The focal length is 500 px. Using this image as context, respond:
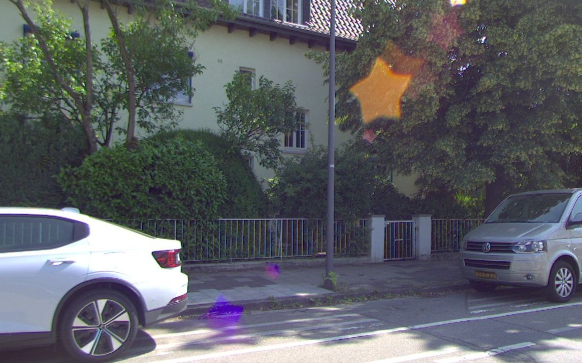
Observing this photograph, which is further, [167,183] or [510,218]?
[167,183]

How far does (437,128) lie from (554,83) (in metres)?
3.18

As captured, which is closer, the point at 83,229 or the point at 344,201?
the point at 83,229

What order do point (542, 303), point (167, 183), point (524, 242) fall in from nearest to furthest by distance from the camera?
point (542, 303) < point (524, 242) < point (167, 183)

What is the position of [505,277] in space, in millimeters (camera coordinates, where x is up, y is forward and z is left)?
(-1555, 8156, -3606)

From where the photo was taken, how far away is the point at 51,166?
373 inches

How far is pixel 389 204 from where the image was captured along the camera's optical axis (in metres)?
14.5

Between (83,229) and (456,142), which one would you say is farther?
(456,142)

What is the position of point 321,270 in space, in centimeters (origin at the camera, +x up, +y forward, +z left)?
(-158, 916, -57)

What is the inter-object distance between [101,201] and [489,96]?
9.10 metres

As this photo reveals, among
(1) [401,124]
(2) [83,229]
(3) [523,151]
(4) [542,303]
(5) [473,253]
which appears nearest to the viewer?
(2) [83,229]

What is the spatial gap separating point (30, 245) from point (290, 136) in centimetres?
1407

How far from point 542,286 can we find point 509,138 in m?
5.20

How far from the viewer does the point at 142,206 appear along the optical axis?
10.0m

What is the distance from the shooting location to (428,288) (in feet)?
30.8

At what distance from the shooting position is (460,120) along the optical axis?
1299cm

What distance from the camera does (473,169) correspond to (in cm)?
1196

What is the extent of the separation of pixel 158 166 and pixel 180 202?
0.84 meters

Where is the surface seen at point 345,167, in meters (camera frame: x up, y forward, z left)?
(0.33, 11.98, -1.32)

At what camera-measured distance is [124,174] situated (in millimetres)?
9846

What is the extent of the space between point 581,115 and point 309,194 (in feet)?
25.6

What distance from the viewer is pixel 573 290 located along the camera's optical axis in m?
8.76

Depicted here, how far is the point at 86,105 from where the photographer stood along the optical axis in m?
9.90
